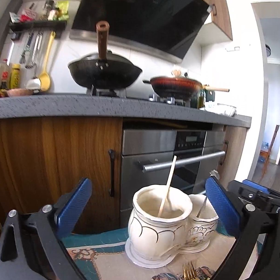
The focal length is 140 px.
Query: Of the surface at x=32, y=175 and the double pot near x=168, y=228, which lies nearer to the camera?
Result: double pot near x=168, y=228
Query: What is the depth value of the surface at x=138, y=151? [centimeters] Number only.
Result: 43.4
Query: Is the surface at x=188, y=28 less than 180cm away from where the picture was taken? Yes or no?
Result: Yes.
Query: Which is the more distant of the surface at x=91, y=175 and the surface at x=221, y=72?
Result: surface at x=221, y=72
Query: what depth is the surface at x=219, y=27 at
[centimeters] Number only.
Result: 74.2
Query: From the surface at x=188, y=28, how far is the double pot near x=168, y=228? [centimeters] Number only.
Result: 121.1
